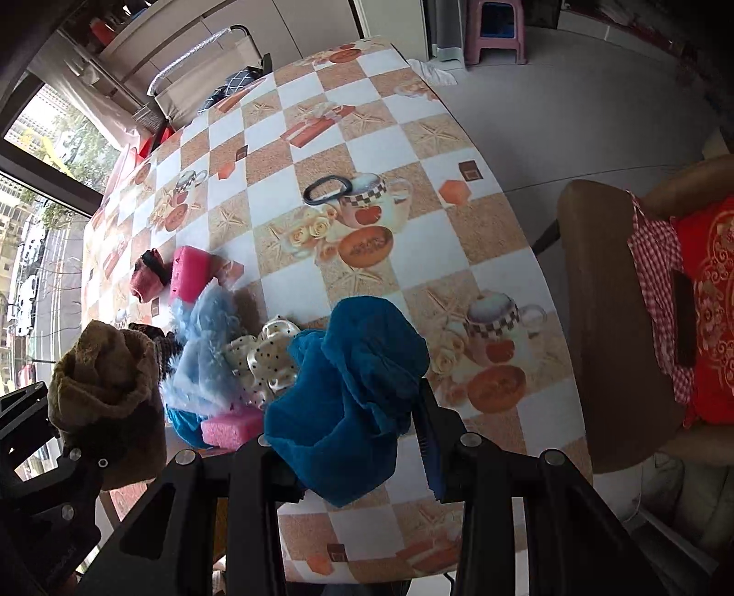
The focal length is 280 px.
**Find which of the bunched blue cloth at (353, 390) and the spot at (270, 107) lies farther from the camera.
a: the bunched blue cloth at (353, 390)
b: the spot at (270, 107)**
b

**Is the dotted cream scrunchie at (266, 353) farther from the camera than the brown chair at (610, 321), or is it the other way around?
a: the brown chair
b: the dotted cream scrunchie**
a

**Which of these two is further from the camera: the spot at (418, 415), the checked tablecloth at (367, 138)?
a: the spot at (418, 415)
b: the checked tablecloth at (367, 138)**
b

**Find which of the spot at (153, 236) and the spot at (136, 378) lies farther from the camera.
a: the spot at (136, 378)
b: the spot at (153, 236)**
b

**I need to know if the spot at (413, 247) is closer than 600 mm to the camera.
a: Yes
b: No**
a

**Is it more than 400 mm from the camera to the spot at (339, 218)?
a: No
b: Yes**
a

